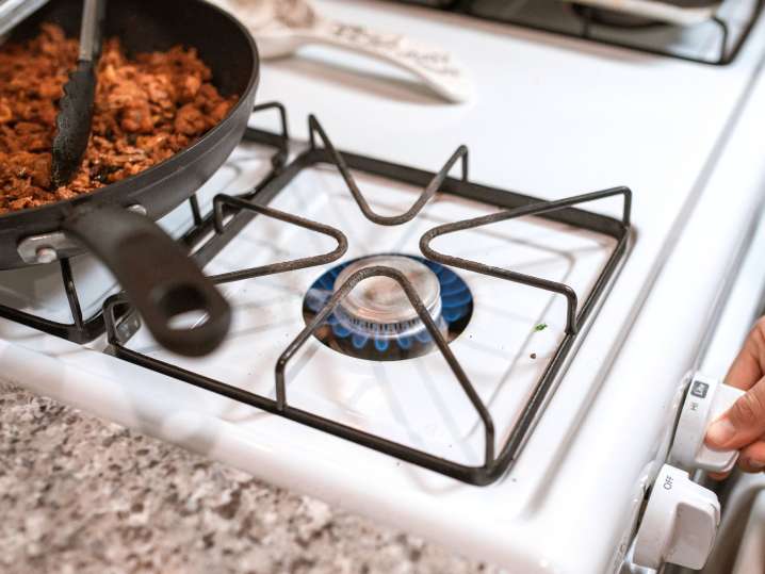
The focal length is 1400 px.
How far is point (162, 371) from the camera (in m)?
0.708
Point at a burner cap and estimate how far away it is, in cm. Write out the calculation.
Location: (388, 297)
Endpoints: (338, 308), (440, 288)
Span in the image = √((440 − 338)² + (308 − 288)²) = 104 px
True span ≈ 5.5 cm
Depth = focal length × true span / span in the image = 1400 × 5.5 / 104 = 74.0 cm
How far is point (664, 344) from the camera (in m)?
0.727
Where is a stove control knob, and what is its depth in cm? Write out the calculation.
Location: (698, 423)
Endpoints: (696, 468), (710, 378)
Span in the image = √((710 − 696)² + (468 − 378)²) = 91 px
True span ≈ 4.8 cm
Depth = focal length × true span / span in the image = 1400 × 4.8 / 91 = 73.8 cm
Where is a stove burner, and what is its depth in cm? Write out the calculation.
Location: (390, 308)
Endpoints: (305, 316), (471, 301)
Span in the image = √((471 − 305)² + (316 − 301)²) = 167 px
True span ≈ 8.8 cm
Depth = focal length × true span / span in the image = 1400 × 8.8 / 167 = 73.8 cm
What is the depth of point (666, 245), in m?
0.795
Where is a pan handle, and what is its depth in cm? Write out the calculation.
Location: (153, 276)
Endpoints: (83, 206), (220, 342)
Span in the image = √((220 − 83)² + (342 − 206)²) = 193 px
True span ≈ 8.1 cm
Depth = focal length × true span / span in the image = 1400 × 8.1 / 193 = 58.8 cm
